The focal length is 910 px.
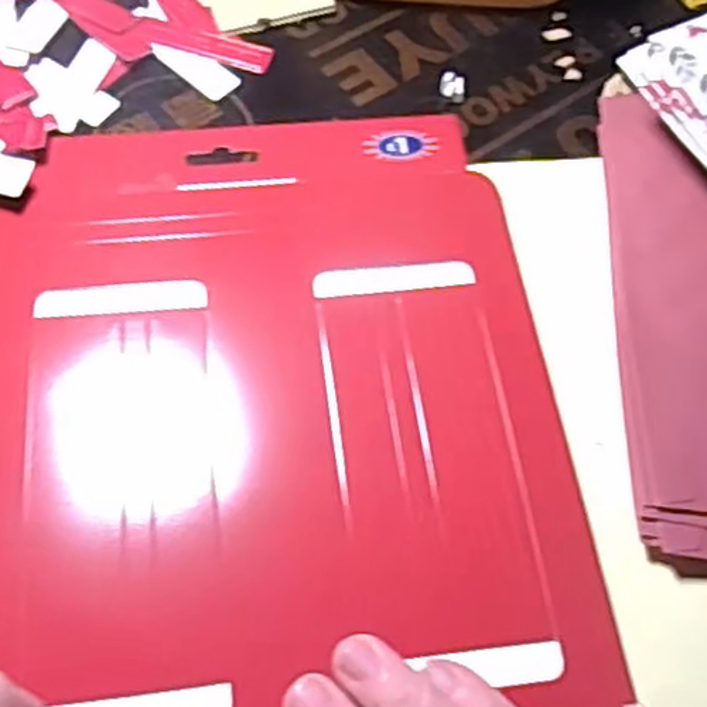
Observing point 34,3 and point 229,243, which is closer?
point 229,243

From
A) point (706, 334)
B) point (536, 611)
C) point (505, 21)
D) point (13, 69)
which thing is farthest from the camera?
point (505, 21)

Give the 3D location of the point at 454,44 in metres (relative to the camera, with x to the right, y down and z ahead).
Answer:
(0.045, -0.136, 0.392)

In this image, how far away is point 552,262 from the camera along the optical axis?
0.341 m

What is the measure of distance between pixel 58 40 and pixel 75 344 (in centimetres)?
14.6

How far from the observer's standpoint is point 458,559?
28.7 cm

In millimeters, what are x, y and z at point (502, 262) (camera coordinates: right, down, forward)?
(56, -34, 337)

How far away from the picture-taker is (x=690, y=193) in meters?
0.343

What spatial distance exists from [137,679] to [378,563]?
3.06 inches

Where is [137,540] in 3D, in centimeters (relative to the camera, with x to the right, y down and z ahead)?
(-6.7, 5.8, 28.3)

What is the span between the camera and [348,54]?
38.3 cm

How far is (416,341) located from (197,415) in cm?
8.0

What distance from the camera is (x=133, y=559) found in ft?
0.921

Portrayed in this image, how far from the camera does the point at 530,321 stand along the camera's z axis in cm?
32.8

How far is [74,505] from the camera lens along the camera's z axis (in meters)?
0.283

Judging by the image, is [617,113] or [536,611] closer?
[536,611]

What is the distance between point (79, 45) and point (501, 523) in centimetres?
25.7

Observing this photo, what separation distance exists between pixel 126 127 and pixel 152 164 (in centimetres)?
2.3

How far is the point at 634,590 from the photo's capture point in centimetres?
28.7

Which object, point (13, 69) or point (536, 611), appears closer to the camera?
point (536, 611)

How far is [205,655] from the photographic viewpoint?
0.886 ft

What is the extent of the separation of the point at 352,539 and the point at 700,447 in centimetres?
11.8

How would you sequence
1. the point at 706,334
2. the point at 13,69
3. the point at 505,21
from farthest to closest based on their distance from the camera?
the point at 505,21 → the point at 13,69 → the point at 706,334
